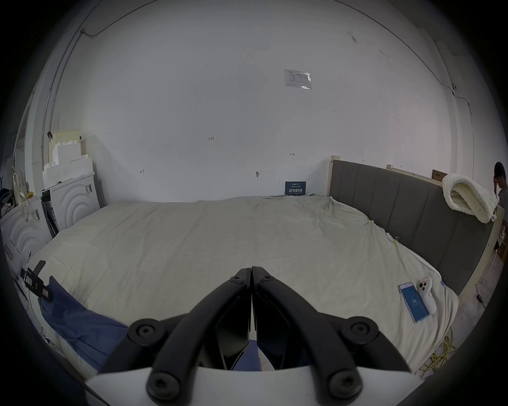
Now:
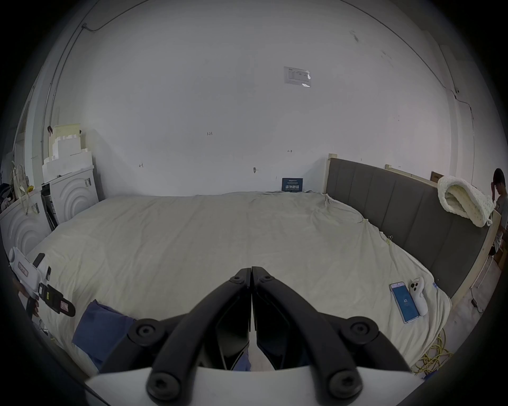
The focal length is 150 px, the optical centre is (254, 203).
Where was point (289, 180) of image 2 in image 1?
[292, 183]
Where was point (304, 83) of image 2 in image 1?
[304, 86]
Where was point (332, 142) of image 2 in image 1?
[334, 144]
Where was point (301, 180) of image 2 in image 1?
[304, 183]
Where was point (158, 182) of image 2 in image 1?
[160, 188]
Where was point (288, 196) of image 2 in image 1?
[292, 199]
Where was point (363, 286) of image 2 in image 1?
[373, 289]
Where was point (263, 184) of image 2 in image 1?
[266, 189]
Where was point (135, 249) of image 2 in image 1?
[138, 257]
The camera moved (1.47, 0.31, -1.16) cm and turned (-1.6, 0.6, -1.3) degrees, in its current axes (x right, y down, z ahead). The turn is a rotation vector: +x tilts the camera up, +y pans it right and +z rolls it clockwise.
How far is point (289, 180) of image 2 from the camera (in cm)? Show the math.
Same point in image 1: (292, 183)
Lens distortion: small
With the camera's turn undone = (292, 183) rotated by (1.6, -0.6, 1.3) degrees = (291, 180)
Parallax in x = 291 - 289 = 2 px, too small to triangulate
Estimated depth: about 119.3 cm
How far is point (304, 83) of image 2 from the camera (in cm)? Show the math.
Same point in image 1: (304, 86)
Lens distortion: too large to triangulate
Estimated depth: about 90.8 cm
